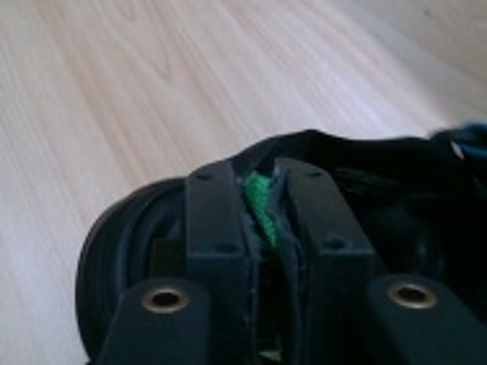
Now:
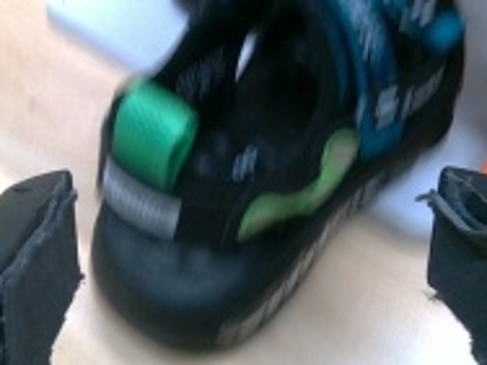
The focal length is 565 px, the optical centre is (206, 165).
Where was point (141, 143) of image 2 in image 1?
moved
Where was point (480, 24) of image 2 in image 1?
out of view
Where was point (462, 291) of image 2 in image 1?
on the gripper
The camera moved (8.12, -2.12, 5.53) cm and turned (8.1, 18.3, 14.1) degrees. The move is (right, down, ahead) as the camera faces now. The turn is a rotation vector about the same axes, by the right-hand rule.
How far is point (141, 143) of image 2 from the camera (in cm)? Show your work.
Match in image 1: it moved, so can't triangulate
Estimated depth ≈ 17.4 cm
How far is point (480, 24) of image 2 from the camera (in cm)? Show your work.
Match in image 1: out of view, so can't triangulate
Estimated depth ≈ 29.8 cm
